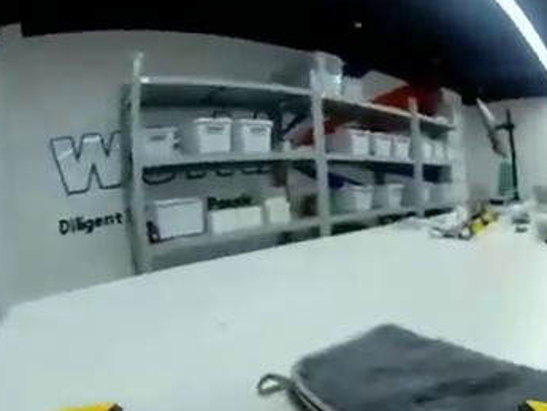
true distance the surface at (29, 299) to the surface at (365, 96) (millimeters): 4351
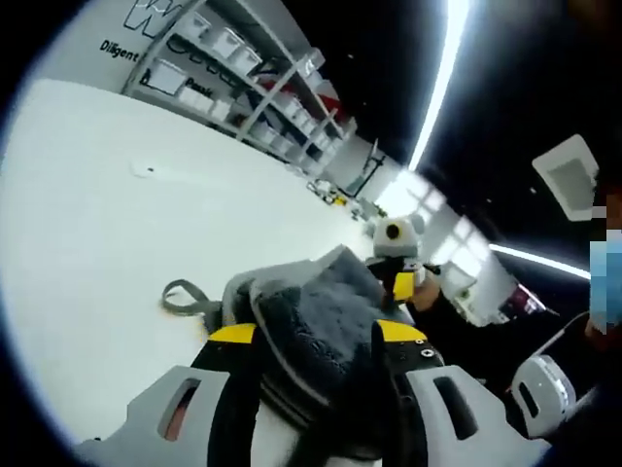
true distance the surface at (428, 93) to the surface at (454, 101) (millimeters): 463
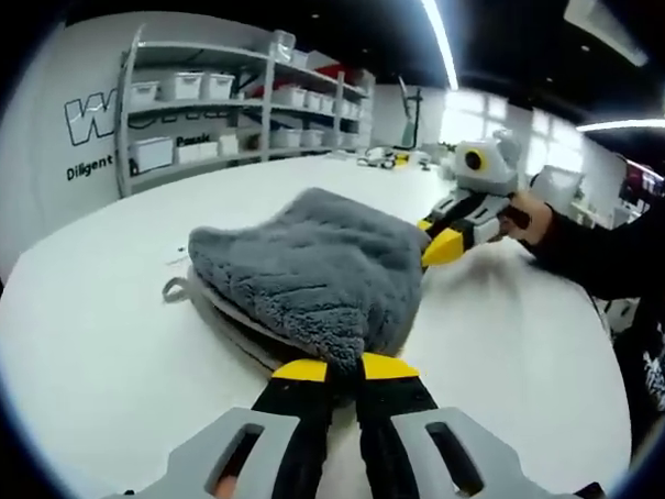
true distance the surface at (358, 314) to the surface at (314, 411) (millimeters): 57
